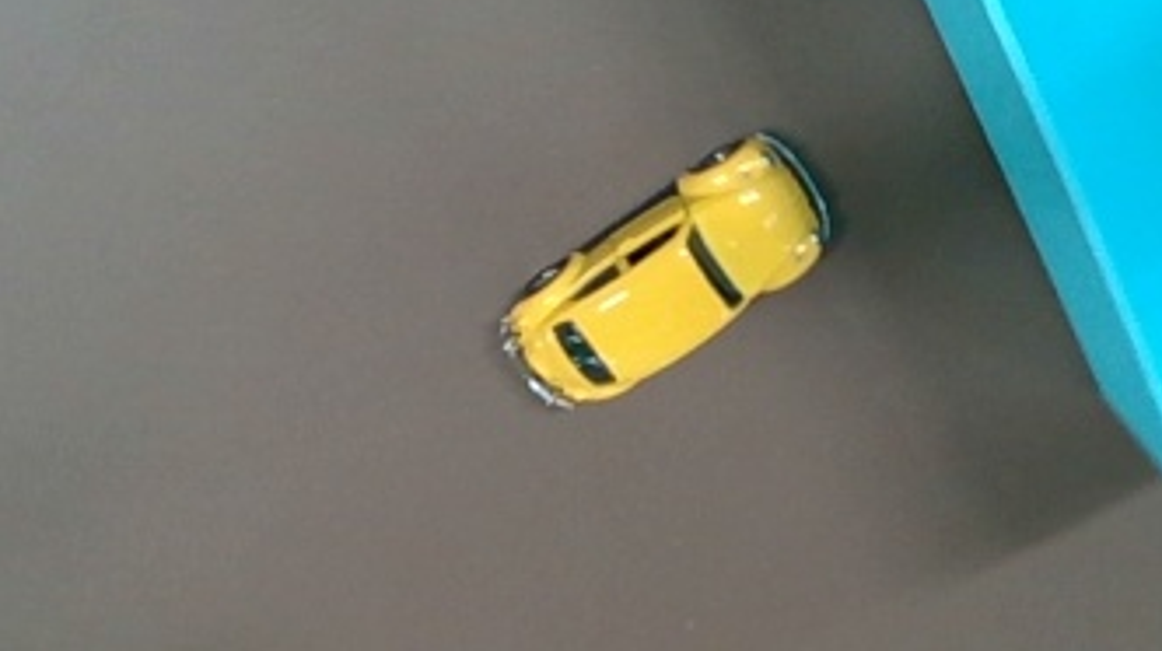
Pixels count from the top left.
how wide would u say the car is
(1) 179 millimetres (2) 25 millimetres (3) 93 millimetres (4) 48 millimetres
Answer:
4
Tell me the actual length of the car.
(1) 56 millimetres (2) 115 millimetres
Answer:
2
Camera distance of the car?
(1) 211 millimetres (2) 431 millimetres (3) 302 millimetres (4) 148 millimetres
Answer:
2
